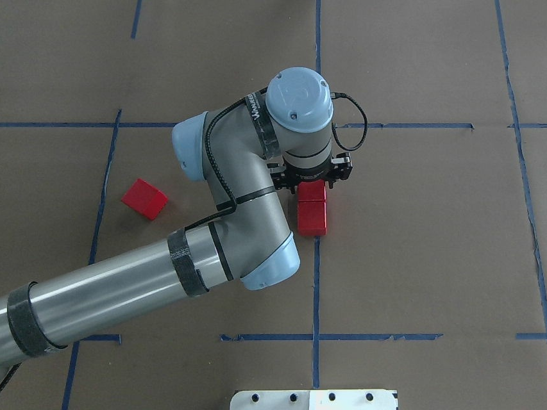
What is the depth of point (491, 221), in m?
0.829
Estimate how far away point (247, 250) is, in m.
0.518
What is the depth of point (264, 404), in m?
0.708
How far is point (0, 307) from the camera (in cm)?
46.6
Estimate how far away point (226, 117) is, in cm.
52.4
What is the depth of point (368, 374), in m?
0.735
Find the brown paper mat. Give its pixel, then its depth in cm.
(537, 211), 83.5 cm
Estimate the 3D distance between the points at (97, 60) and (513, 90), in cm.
87.2
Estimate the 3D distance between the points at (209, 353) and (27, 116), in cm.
59.7
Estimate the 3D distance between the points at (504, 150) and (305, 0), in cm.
54.2
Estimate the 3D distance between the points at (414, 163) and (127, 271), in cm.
55.6
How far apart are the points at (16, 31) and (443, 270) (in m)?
1.020
